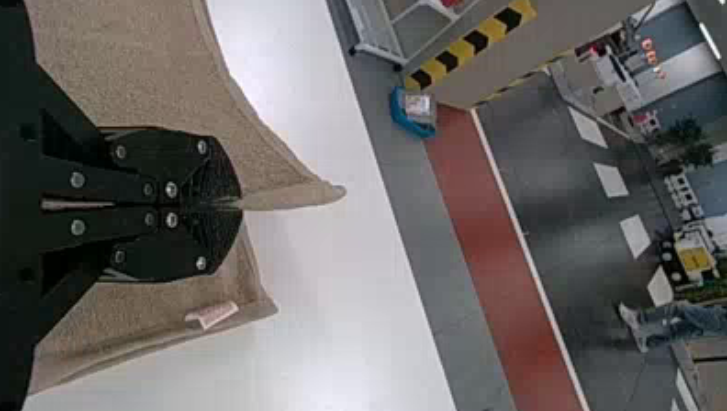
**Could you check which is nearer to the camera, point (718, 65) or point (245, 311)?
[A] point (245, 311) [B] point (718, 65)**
[A]

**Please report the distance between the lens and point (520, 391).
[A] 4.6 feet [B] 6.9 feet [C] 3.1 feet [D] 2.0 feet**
[B]

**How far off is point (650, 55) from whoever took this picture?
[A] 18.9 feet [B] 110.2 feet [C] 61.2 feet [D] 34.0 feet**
[D]

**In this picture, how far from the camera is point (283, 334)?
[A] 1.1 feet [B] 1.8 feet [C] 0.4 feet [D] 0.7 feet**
[A]

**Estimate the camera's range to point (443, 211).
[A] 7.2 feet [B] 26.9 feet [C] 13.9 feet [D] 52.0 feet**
[A]

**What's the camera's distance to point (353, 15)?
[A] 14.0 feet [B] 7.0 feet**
[B]

